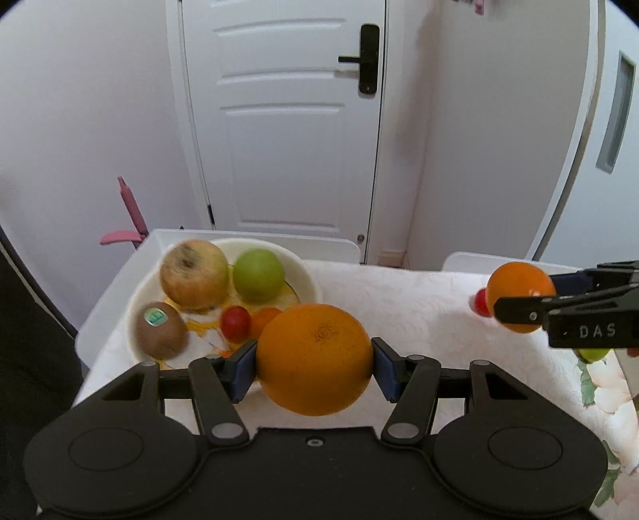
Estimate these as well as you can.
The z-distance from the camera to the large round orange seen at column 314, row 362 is twelve centimetres.
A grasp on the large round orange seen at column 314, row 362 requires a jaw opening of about five centimetres.
